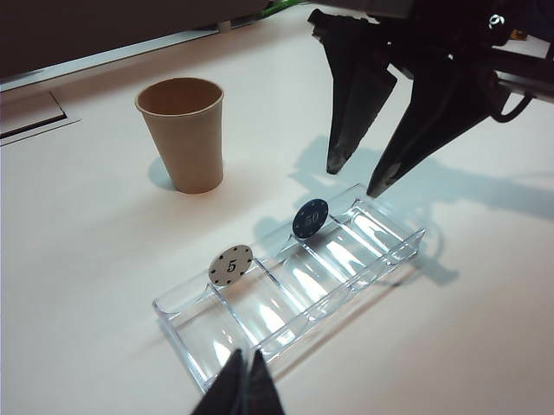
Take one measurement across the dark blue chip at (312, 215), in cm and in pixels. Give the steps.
Actual span: about 3.8 cm
Opposite edges: (294, 234), (326, 202)
Apparent span = sqrt((326 - 294)^2 + (234 - 202)^2) = 45 px
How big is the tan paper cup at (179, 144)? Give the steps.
Actual span: about 10.6 cm
Opposite edges: (179, 78), (179, 189)
Apparent span = 189 - 78 = 111 px
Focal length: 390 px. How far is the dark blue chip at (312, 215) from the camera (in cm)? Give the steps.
Distance = focal length * actual span / apparent span = 390 * 3.8 / 45 = 32.9 cm
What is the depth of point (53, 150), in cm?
45.3
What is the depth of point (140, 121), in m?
0.496
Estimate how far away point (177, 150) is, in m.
0.350
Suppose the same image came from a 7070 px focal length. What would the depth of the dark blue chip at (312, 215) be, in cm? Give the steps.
Distance = focal length * actual span / apparent span = 7070 * 3.8 / 45 = 597.0 cm
